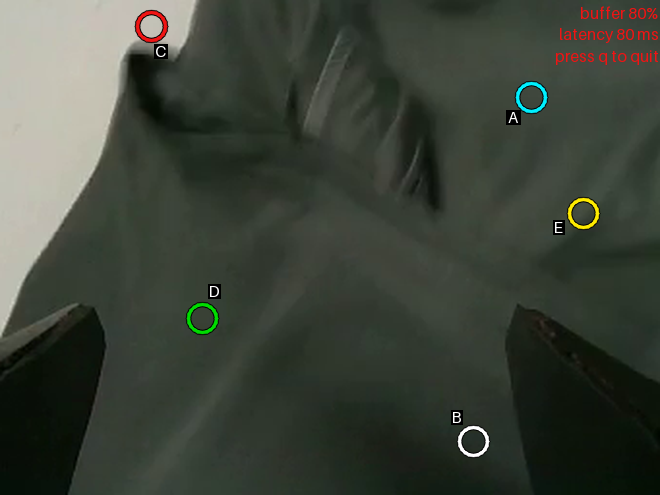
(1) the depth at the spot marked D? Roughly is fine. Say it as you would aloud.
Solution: Thirty centimetres
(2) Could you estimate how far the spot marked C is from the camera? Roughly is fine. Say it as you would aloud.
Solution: Thirty-two centimetres
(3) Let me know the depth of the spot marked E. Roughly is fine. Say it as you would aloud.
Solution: Twenty-four centimetres
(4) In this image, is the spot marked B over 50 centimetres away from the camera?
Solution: No
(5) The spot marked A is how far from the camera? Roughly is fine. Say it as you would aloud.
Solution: Twenty-five centimetres
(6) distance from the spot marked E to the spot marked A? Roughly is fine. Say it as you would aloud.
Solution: Four centimetres
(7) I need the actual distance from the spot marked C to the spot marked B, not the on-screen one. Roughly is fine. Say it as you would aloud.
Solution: Twenty-one centimetres
